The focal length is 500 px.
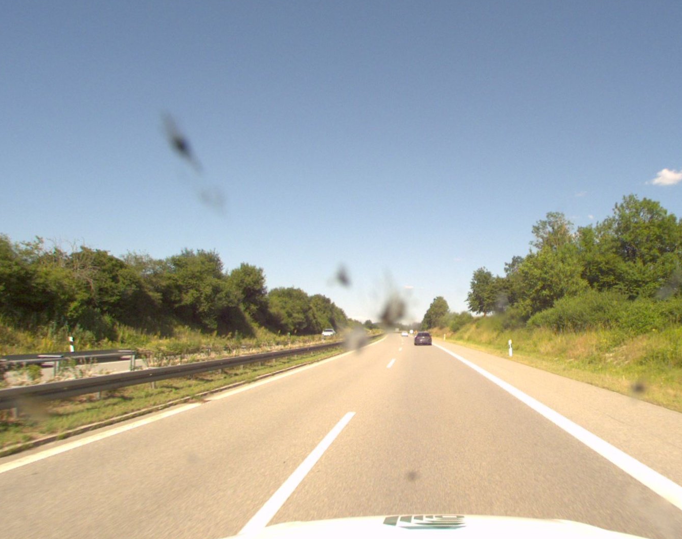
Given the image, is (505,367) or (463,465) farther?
(505,367)

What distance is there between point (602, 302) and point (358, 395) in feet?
77.3

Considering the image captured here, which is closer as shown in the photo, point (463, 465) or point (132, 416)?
point (463, 465)

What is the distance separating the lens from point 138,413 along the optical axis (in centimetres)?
987

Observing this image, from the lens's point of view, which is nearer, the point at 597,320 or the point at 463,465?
the point at 463,465

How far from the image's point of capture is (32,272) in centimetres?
3475

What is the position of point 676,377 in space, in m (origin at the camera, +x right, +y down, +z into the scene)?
(10.83, 3.36, 14.23)

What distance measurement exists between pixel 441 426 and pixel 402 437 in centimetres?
95

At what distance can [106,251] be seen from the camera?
147 feet

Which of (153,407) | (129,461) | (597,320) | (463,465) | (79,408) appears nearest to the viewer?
(463,465)

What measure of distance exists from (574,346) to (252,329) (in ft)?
190

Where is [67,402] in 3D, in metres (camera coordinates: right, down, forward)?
(-4.93, 2.47, 9.83)

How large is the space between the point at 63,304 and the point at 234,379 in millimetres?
25787

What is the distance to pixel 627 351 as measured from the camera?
68.5 ft

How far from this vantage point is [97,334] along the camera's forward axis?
38595 mm

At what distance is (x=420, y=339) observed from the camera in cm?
4896

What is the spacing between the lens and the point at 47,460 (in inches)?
261

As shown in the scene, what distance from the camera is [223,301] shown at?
60.0 m

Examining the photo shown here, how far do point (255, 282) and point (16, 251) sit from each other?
4776 cm

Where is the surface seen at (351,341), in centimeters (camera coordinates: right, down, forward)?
(132, 671, 4609)

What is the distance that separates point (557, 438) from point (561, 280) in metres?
40.5

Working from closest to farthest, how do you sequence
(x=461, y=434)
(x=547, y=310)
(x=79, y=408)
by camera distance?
(x=461, y=434), (x=79, y=408), (x=547, y=310)

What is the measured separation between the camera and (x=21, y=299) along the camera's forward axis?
111 feet
